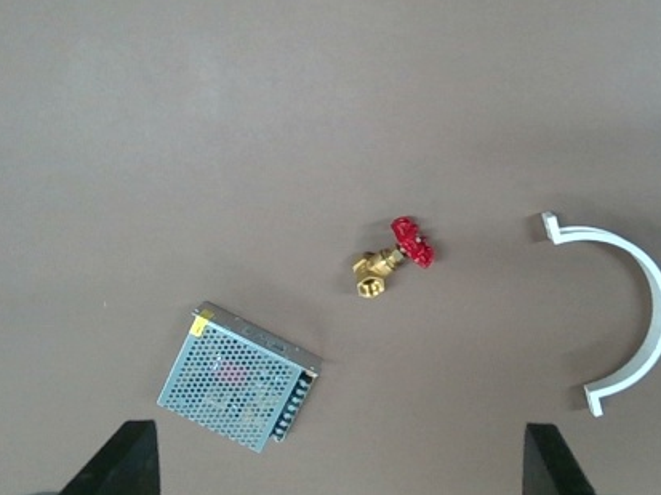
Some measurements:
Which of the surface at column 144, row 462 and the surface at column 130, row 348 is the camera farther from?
The surface at column 130, row 348.
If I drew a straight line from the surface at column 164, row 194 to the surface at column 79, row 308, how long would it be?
147 mm.
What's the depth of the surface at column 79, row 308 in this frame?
636 mm.
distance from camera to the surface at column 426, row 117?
558 mm.
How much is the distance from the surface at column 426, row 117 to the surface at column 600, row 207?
182 mm.
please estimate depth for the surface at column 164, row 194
602 mm.
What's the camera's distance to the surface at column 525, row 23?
530 mm.
